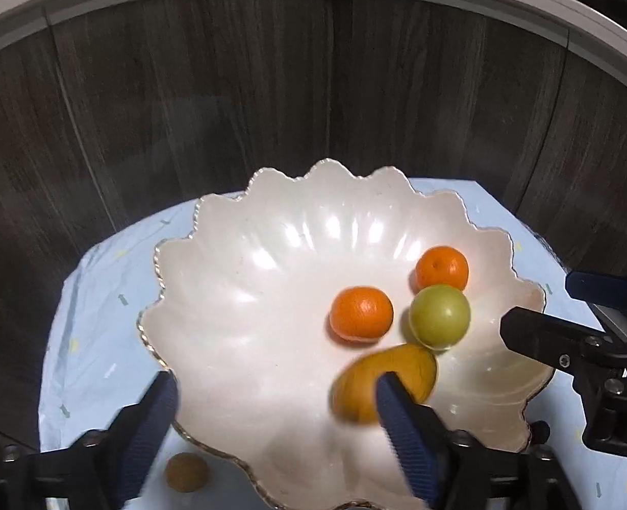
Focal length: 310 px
Q: Would the surface at <103, 367> be more than 8 centimetres from the camera in this shot? Reply YES or NO.
A: YES.
Q: Depth reading at the surface at <253, 374>? Say it as you would aloud.
A: Twenty centimetres.
Q: Tell which is farther away: the surface at <500, 285> or the surface at <108, 362>.
A: The surface at <500, 285>.
Q: Looking at this photo, what's the depth of the surface at <356, 305>? Say it as you would aloud.
A: Twenty centimetres.
Q: Which of these two is further from the camera: the surface at <252, 292>, the surface at <520, 231>?
A: The surface at <520, 231>.
Q: How far off is the surface at <253, 374> from the surface at <520, 231>? Say it as you would aloud.
A: Thirty-six centimetres.
